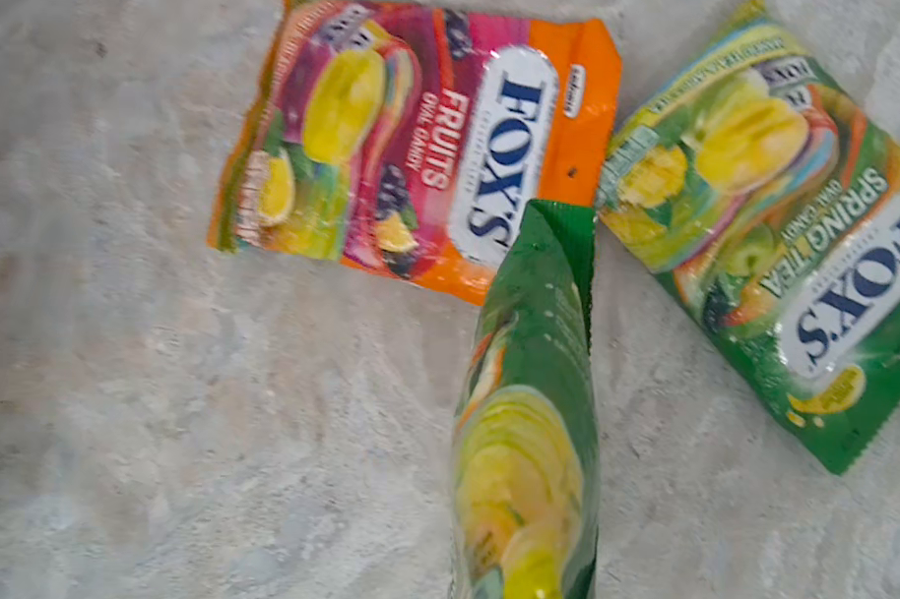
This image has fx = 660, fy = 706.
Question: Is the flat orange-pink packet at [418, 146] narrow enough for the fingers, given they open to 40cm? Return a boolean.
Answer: True

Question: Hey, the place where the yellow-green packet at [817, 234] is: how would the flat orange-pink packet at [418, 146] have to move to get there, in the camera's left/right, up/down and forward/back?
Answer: Right: 16.9cm, then down: 3.7cm, then back: 0.9cm

